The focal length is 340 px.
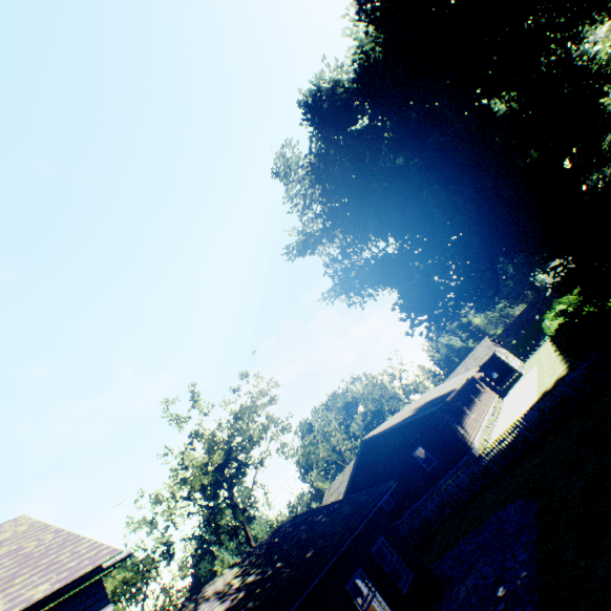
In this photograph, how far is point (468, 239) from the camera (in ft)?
75.8

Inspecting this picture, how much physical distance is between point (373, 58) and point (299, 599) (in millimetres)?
25337

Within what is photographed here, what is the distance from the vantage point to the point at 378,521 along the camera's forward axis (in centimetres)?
1393

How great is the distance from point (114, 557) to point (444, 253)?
24153 millimetres

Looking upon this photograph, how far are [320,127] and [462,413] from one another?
25942 millimetres

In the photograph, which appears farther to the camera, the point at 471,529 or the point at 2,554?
the point at 471,529

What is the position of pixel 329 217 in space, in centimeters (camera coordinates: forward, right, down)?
(2845, 196, -749)

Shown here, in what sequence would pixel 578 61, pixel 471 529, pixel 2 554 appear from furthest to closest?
pixel 578 61, pixel 471 529, pixel 2 554

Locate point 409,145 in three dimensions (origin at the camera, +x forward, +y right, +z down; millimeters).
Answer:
(22871, 7086, -10948)

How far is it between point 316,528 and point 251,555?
3332 millimetres

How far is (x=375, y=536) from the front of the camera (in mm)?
13186

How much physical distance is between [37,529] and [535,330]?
84.2 meters

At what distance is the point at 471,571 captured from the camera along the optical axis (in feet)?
38.5

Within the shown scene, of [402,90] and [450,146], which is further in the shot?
[450,146]

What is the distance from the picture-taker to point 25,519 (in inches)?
456

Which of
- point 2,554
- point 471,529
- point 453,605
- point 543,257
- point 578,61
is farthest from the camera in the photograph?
point 578,61

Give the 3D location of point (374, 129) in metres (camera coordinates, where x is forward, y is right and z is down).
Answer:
(23.04, 4.70, -12.14)

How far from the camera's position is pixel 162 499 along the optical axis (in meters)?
29.1

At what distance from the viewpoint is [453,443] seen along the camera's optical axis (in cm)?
2391

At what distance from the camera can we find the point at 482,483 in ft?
60.7

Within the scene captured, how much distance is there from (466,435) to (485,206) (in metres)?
17.1

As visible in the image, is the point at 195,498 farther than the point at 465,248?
Yes

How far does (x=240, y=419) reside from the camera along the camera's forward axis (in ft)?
92.5
